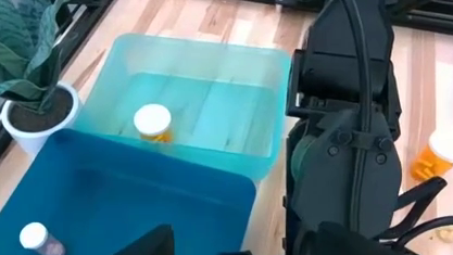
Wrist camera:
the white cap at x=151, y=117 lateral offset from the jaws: Left by 3 inches
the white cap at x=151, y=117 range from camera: 17 inches
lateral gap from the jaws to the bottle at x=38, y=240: Left by 8 inches
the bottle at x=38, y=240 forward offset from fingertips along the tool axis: 9 inches
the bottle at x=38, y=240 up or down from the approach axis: Down
